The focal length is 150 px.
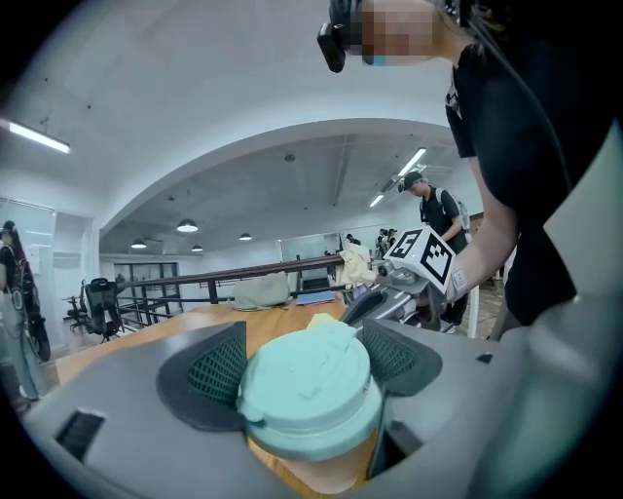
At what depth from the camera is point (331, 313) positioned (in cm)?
60.3

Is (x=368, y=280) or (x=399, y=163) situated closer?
(x=368, y=280)

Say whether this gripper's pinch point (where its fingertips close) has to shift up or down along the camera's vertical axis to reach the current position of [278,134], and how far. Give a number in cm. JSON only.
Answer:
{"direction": "up", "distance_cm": 110.6}

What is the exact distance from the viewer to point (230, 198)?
404.3 cm

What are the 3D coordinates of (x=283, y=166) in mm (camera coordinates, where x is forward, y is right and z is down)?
(3182, -599, -2005)

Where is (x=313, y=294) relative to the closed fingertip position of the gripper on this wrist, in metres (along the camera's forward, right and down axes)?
(0.755, 0.022, 0.215)

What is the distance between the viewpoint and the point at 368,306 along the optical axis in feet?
0.688

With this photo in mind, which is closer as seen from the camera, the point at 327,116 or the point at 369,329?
the point at 369,329

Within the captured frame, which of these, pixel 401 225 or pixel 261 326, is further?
pixel 401 225

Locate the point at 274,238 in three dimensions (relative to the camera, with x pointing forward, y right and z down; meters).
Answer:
(5.391, -1.309, -0.459)

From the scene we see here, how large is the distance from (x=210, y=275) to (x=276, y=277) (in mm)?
715

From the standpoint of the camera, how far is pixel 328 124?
105.4 centimetres

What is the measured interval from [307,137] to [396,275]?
1.506 metres

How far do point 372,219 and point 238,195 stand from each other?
15.368 ft

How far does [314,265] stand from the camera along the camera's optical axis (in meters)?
1.010

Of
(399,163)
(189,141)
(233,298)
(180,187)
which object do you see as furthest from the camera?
(399,163)

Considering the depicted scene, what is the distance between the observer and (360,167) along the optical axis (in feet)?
11.748

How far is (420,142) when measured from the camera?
2.434 meters

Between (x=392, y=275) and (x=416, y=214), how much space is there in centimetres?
596.0

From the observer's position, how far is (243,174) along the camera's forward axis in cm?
319.2

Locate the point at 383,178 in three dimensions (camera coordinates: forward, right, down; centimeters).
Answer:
(418.1, 239.1, -232.1)

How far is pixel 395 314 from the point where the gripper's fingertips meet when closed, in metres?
0.113

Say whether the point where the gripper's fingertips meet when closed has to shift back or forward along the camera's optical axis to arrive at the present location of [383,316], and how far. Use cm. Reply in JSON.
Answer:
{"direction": "forward", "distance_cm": 4.4}

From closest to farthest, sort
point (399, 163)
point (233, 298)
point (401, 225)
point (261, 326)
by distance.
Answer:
point (261, 326), point (233, 298), point (399, 163), point (401, 225)

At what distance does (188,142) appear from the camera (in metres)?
1.171

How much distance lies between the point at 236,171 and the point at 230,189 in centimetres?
83.2

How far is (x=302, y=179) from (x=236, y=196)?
2042mm
